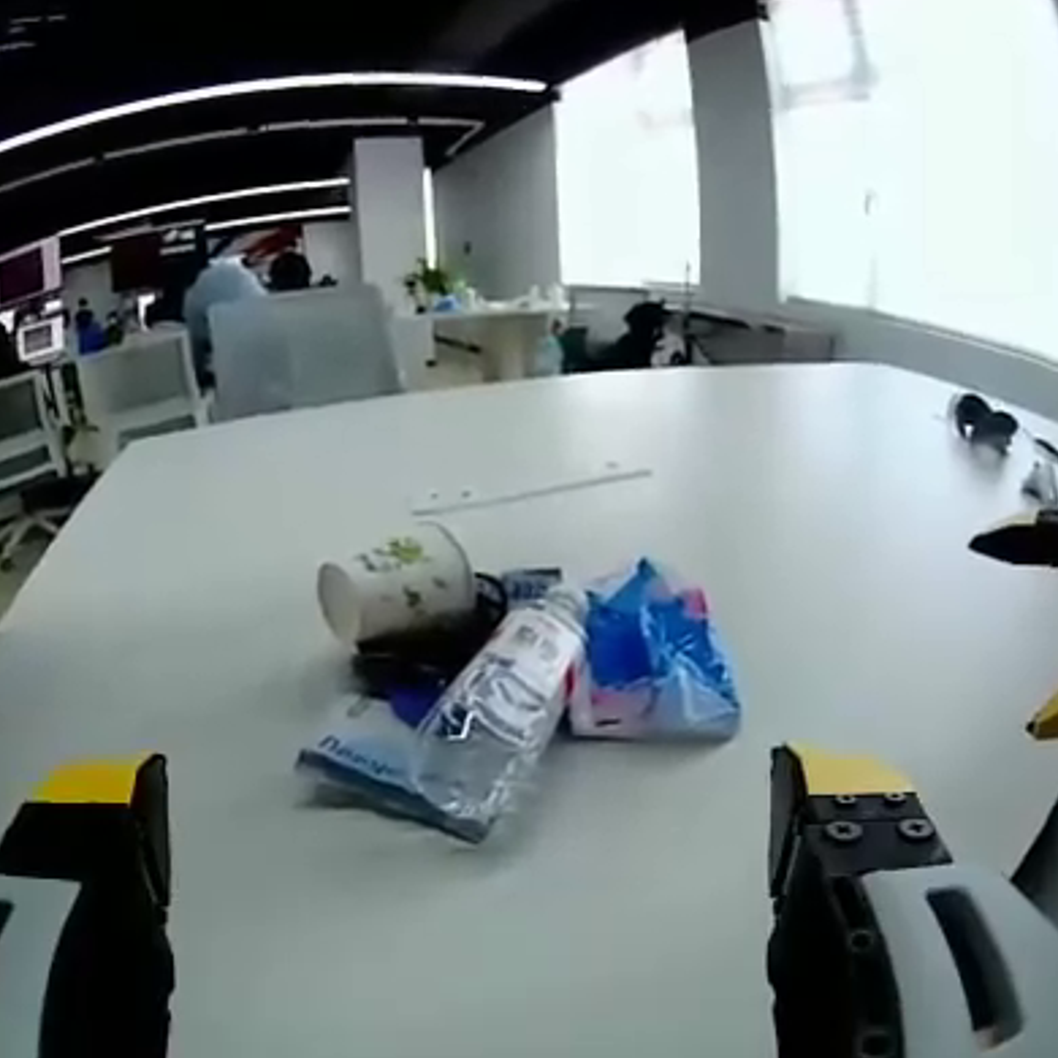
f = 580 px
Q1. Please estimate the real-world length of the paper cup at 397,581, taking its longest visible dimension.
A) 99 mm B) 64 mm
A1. A) 99 mm

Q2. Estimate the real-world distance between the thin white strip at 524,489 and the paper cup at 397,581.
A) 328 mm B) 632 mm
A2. A) 328 mm

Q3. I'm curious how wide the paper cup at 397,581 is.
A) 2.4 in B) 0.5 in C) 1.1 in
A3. A) 2.4 in

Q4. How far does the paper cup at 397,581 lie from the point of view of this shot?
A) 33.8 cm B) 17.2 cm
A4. A) 33.8 cm

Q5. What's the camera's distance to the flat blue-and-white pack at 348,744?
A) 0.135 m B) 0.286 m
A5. B) 0.286 m

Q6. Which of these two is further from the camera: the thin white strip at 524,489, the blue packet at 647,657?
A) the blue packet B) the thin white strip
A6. B) the thin white strip

